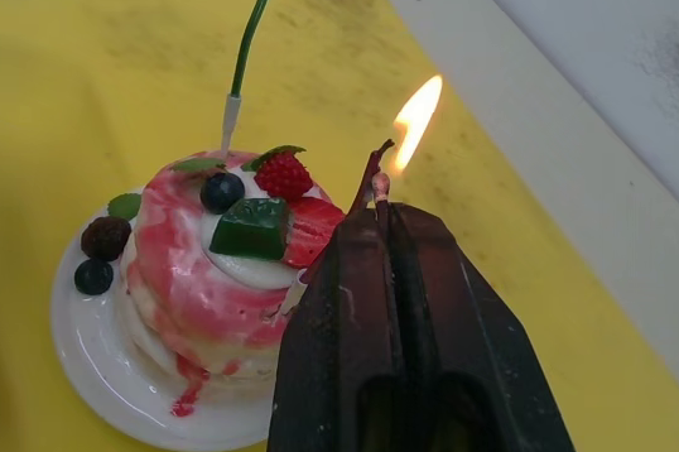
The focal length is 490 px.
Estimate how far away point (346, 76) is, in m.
0.400
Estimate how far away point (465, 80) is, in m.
0.507
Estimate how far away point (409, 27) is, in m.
0.524
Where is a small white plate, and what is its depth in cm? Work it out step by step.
Pixel: (121, 384)
Opposite edges: (53, 288), (244, 446)
Span in pixels = √((244 - 53)² + (446 - 288)²) = 248 px
Physical span ≈ 9.6 cm
Distance from the camera = focal length · physical span / span in pixels = 490 · 9.6 / 248 = 19.0 cm
